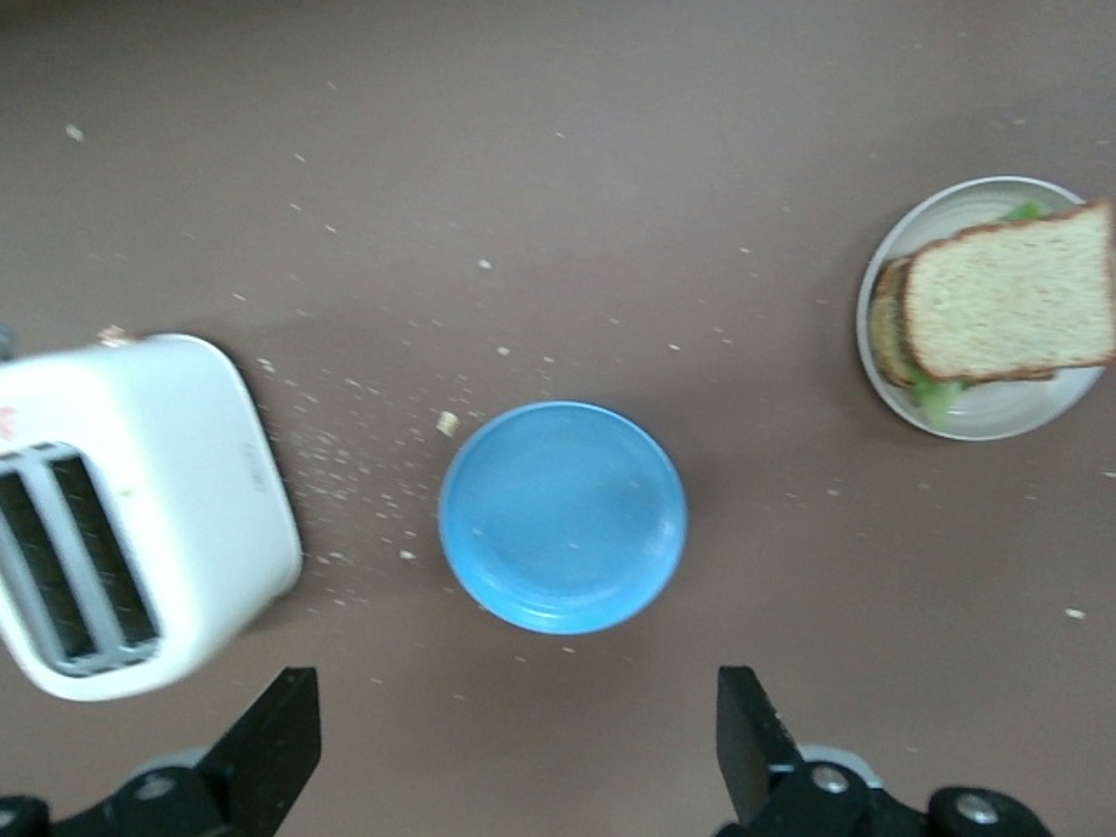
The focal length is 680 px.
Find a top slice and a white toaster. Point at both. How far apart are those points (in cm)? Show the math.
Top slice: at (1005, 300), depth: about 46.7 cm
White toaster: at (149, 536), depth: about 40.7 cm
Difference across the image: about 58.1 cm
Depth difference = 46.7 - 40.7 = 6.0 cm
Total distance = sqrt(difference across the image^2 + depth difference^2) = sqrt(58.1^2 + 6.0^2) = 58.4 cm
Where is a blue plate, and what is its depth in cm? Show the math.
Position in the image: (564, 501)
Edges: (440, 517), (686, 517)
Size in pixels = 686 - 440 = 246 px
Real size: about 19.9 cm
Depth = focal length * real size / size in pixels = 680 * 19.9 / 246 = 55.0 cm
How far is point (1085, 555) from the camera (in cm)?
56.7
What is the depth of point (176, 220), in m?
0.53
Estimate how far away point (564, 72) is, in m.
0.50
